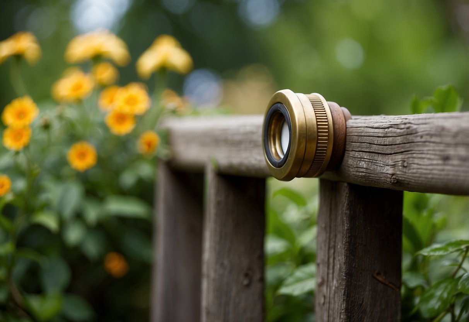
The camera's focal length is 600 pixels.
### Can you estimate how wide the brass hose nozzle at (303,134) actually is in cm? Digits only.
6.2

### I'm curious how long the yellow flower at (97,48) is. Measure in cm. Digits only.
7.3

### The metal rim at (294,138) — how long is it in cm? Digits only.
6.0

### I need to know which is nearer the camera, the yellow flower at (97,48) or the dark circular opening at (277,134).
dark circular opening

### Need to know how long the dark circular opening at (277,134) is before moving on. Measure in cm. Digits only.
4.6

